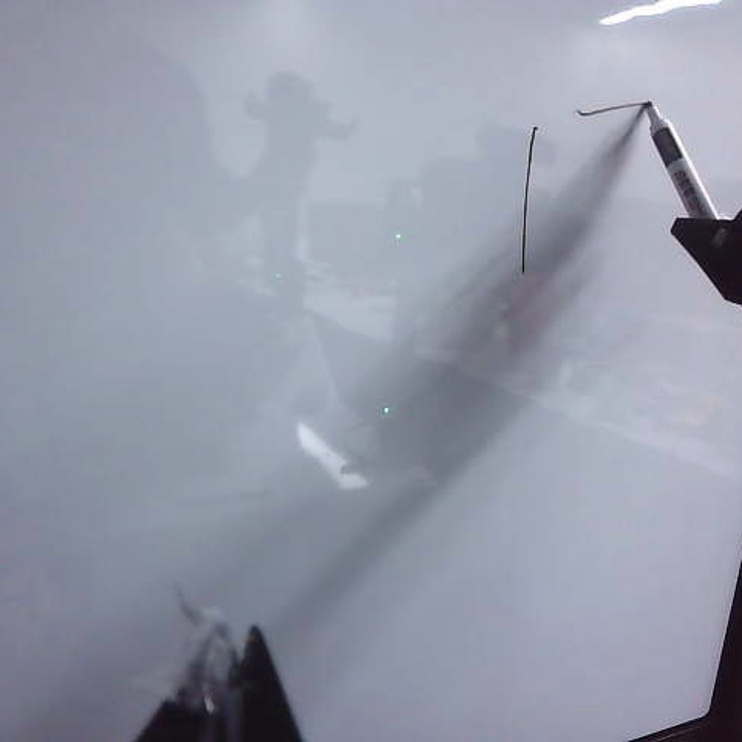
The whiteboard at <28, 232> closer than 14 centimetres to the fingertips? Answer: No.
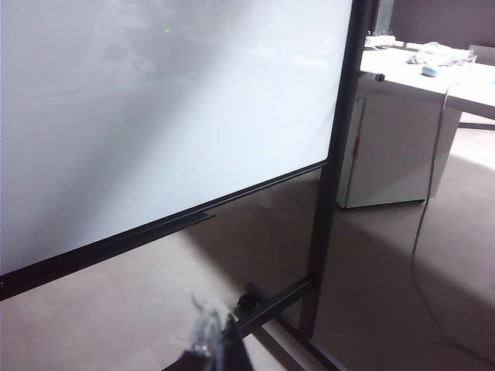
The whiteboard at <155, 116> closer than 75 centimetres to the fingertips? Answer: Yes.
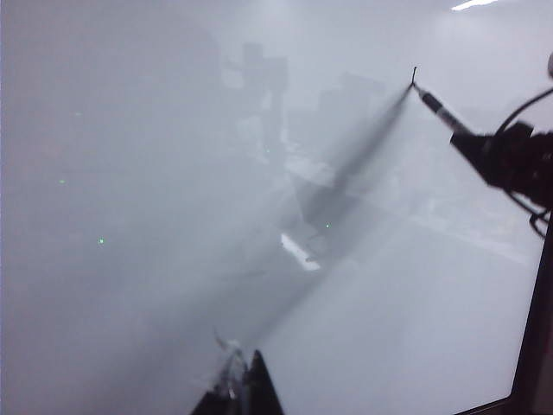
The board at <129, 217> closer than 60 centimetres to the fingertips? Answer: Yes.
